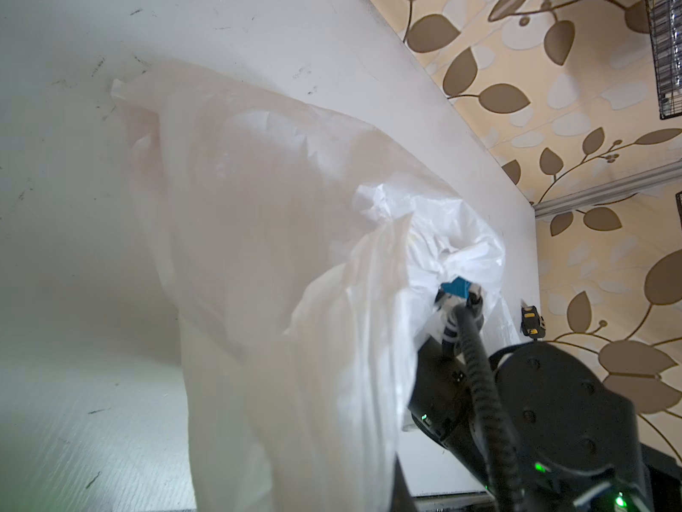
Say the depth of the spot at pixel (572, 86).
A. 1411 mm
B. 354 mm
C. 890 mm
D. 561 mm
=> D
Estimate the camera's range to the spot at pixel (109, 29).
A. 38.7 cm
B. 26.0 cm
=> B
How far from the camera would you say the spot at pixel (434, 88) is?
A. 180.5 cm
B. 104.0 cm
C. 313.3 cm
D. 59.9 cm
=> D
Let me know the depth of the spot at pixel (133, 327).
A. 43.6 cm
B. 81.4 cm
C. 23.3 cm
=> C
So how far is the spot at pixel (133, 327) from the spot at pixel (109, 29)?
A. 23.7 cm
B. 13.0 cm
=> A
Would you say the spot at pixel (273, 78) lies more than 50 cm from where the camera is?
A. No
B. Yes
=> A
